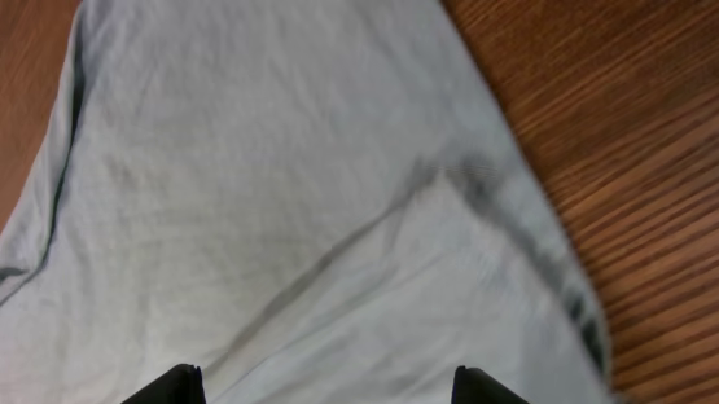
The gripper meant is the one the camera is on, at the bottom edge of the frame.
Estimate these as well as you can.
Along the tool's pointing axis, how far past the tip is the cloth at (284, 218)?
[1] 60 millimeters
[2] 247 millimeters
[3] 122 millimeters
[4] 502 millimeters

3

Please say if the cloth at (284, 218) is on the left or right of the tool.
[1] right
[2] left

2

